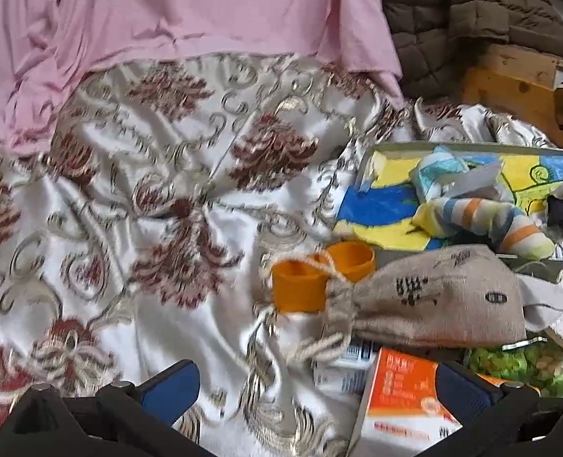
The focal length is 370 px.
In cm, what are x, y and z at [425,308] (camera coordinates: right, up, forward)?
(9.4, -5.1, 22.2)

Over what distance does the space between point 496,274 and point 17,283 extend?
1.258 ft

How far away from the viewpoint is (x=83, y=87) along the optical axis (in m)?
0.645

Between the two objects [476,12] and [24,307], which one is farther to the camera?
[476,12]

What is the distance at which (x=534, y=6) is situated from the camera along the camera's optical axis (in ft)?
2.169

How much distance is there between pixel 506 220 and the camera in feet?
1.035

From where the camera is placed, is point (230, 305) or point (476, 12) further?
point (476, 12)

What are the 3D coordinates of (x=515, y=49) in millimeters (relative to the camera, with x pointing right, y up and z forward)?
(499, 423, 623)

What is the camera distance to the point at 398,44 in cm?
76.4

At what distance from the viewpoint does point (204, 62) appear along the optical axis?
681mm

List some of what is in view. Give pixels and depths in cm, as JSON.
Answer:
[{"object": "striped sock", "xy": [490, 221], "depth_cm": 33.5}, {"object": "orange-white carton", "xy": [401, 402], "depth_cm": 18.7}, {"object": "pink sheet", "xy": [196, 11], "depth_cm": 83.7}, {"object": "burlap drawstring pouch", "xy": [436, 300], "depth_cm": 21.8}, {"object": "grey cloth", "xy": [543, 300], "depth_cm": 20.1}, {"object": "yellow-blue cloth", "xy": [377, 212], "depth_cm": 45.4}]

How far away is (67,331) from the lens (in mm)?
235

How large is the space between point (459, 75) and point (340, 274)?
0.711 m

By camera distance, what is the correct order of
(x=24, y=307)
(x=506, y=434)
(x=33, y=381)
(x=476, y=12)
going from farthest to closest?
(x=476, y=12) → (x=24, y=307) → (x=33, y=381) → (x=506, y=434)

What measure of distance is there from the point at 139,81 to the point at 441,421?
71.5 centimetres

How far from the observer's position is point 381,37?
2.454 ft

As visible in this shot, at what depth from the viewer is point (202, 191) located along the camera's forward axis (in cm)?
50.2

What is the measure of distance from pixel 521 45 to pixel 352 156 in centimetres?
55.9
